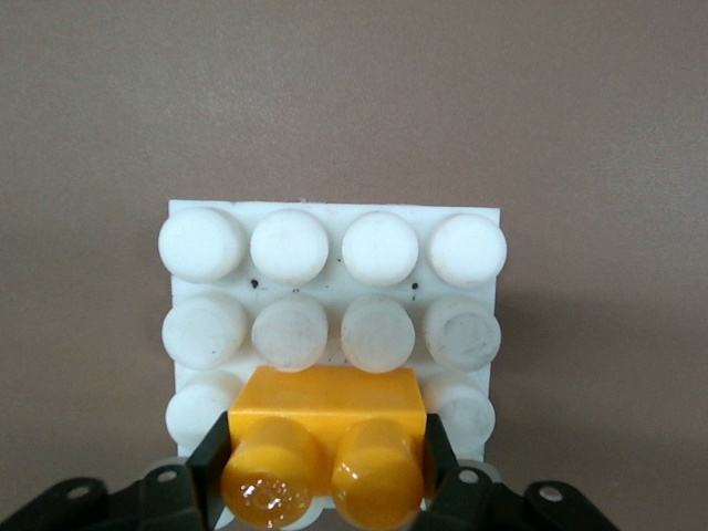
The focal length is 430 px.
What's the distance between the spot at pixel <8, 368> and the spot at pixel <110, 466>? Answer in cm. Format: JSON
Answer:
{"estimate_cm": 5.9}
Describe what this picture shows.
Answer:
A black gripper holds a glossy yellow-orange toy block over a white studded block on a plain brown surface.
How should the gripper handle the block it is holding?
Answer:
Keep a steady grip on its two opposite sides and keep it level so it doesn't slip or twist.
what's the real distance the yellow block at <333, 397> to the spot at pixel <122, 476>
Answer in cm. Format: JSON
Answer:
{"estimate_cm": 11.5}
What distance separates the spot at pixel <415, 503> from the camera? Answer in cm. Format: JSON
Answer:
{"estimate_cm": 12.0}
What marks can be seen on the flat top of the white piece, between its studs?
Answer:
There are a few small dark specks on it.
